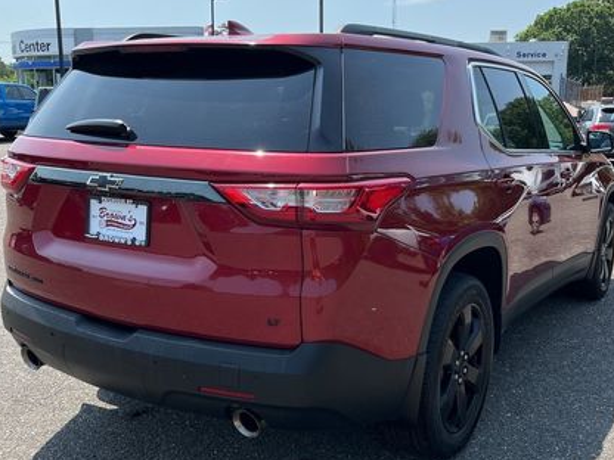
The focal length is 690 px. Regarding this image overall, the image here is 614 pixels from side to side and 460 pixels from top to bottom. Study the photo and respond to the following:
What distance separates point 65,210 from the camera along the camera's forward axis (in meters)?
2.69

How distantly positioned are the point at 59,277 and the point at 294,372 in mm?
1053

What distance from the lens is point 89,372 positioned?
8.62 feet

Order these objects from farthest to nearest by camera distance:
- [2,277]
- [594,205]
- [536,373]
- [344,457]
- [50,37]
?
[50,37] → [2,277] → [594,205] → [536,373] → [344,457]

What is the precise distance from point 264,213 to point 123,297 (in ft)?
2.14

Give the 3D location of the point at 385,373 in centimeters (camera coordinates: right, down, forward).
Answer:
(28, 52, 249)

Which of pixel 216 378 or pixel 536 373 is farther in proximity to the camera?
pixel 536 373

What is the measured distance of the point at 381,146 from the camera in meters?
2.49

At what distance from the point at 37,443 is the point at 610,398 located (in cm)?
290

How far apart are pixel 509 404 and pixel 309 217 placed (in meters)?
1.99

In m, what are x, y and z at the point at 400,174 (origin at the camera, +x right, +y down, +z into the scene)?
(0.34, -0.20, 2.49)

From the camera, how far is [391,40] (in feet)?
9.42

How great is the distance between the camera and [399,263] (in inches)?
96.9

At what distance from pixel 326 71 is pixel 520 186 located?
5.09 feet

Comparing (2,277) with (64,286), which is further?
(2,277)

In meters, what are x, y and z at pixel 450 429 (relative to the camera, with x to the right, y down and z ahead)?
(0.63, 0.87, 3.01)

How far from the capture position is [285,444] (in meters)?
3.19

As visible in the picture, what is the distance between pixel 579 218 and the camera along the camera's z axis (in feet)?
15.1

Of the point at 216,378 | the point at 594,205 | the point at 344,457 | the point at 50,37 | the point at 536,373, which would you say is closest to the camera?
the point at 216,378

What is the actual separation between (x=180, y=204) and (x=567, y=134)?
10.5ft

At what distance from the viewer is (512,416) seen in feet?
11.4

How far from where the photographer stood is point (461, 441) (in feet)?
10.0
